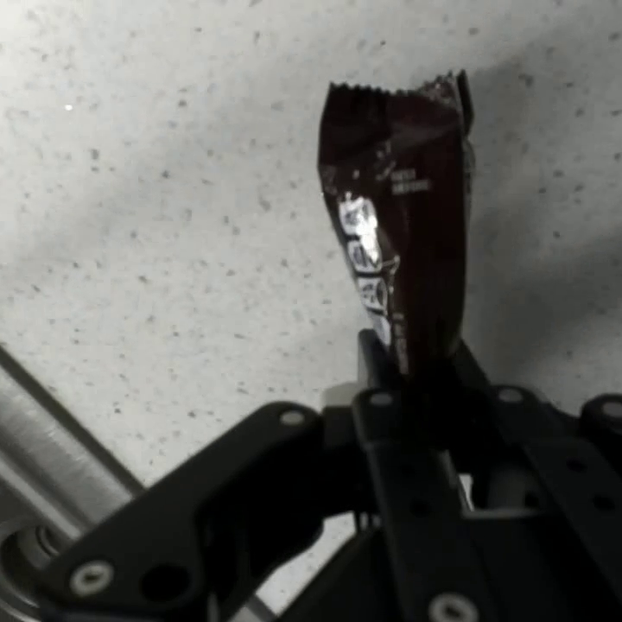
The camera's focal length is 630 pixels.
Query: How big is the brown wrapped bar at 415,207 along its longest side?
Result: Roughly 2.2 inches
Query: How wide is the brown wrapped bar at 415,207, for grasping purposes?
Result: Roughly 1.1 inches
